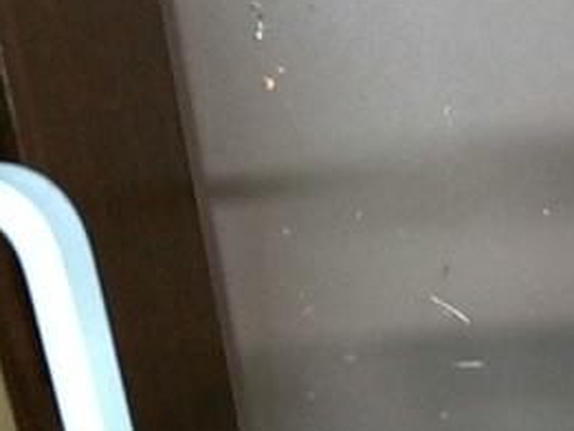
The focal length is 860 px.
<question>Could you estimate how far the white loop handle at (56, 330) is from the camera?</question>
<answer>16.6 centimetres</answer>
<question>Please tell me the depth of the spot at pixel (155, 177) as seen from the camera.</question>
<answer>28.0 centimetres</answer>
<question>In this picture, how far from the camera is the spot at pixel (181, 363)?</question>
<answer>28.4 centimetres</answer>
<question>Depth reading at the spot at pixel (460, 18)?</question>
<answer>28.0 centimetres</answer>
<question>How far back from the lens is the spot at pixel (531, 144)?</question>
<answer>28.5 centimetres</answer>
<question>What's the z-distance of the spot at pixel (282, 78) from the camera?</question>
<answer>30.0 centimetres</answer>
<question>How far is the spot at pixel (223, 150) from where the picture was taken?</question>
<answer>31.3 centimetres</answer>
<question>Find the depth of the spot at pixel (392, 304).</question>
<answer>31.3 centimetres</answer>
